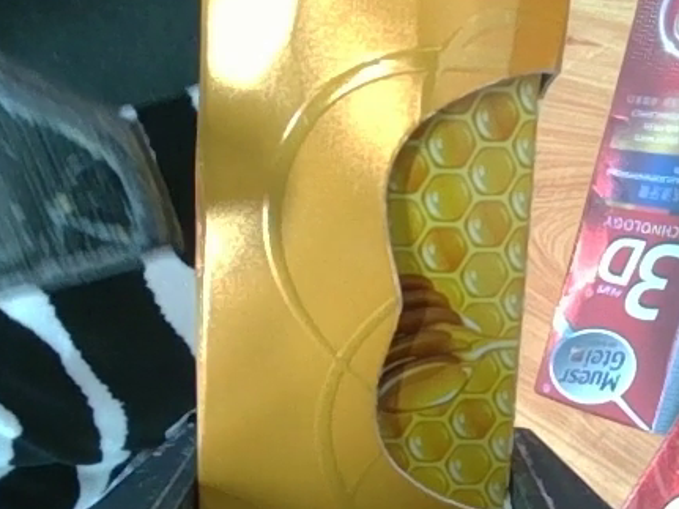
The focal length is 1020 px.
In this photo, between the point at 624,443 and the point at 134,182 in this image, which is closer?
the point at 134,182

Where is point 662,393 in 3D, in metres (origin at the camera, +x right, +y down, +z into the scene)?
(0.108, 0.047, 0.334)

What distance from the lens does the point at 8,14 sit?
161 millimetres

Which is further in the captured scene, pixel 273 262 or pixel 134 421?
pixel 134 421

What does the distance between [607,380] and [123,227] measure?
0.286 meters

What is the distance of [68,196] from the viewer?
95 mm

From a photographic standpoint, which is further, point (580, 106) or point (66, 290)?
point (66, 290)

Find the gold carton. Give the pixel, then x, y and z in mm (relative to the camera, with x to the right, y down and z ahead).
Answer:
(350, 367), at (1, 13, 117)

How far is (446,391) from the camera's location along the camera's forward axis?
0.118m

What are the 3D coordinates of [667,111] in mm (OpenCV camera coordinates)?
(115, -50, 361)

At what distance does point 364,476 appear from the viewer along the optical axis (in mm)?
119

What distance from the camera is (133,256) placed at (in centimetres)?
9.7

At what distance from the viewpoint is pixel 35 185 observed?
0.310 ft

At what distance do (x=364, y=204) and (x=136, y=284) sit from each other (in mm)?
426

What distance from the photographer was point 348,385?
11.7cm

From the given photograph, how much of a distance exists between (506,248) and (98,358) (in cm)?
45.0

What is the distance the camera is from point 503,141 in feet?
0.375

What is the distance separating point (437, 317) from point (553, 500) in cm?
2.4
